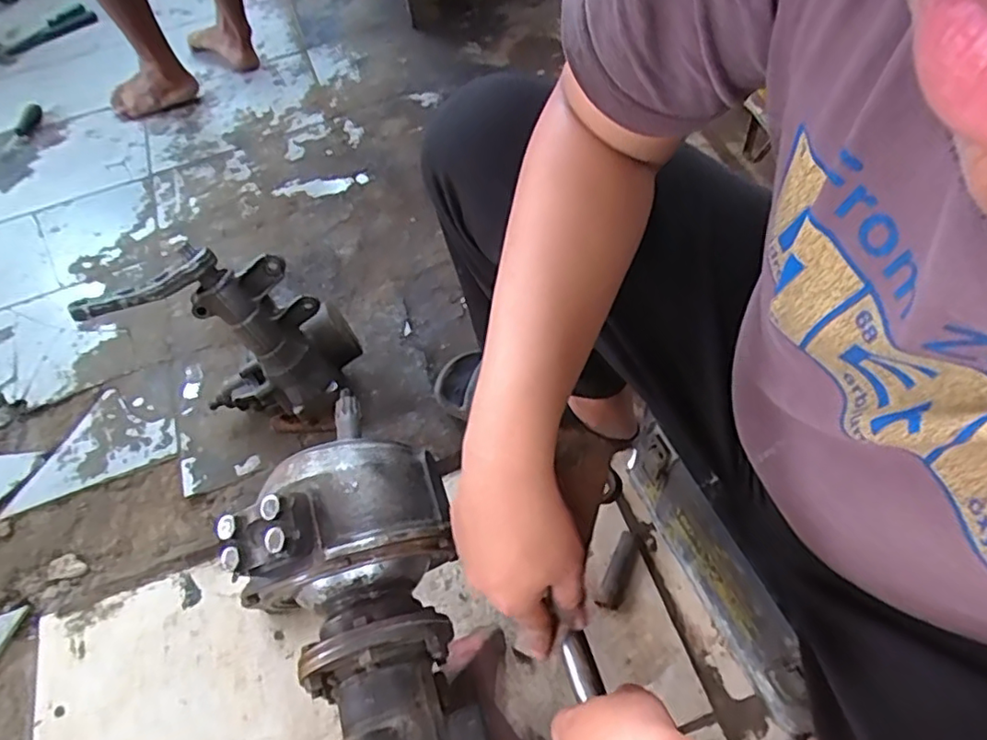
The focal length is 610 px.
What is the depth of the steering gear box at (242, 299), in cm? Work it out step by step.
Edges: (69, 305), (361, 354)
Actual size ≈ 42.0 cm
Size in pixels = √((361 - 69)² + (354 - 305)²) = 296 px
Depth = focal length · actual size / size in pixels = 610 · 42.0 / 296 = 86.6 cm
